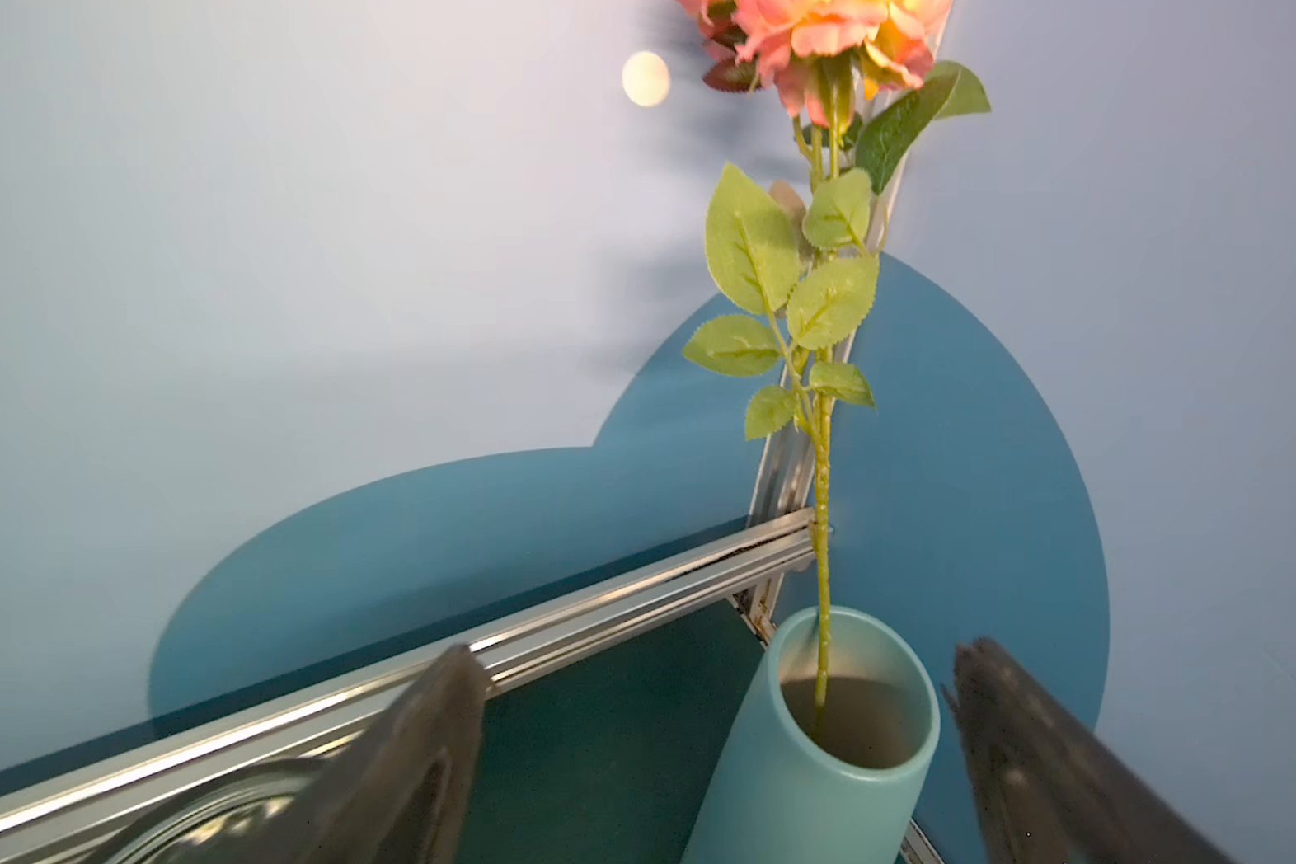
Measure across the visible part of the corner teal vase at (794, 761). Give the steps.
Physical size ≈ 7.8 cm
Edges: (729, 736), (914, 807)
Size in the image = √((914 - 729)² + (807 - 736)²) = 198 px
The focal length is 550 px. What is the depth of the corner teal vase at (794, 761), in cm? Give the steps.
Depth = focal length · physical size / size in the image = 550 · 7.8 / 198 = 21.7 cm
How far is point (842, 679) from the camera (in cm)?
26.7
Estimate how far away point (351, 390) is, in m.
0.281
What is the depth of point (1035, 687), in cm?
7.8
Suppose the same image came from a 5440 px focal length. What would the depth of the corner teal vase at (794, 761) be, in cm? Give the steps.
Depth = focal length · physical size / size in the image = 5440 · 7.8 / 198 = 214.3 cm
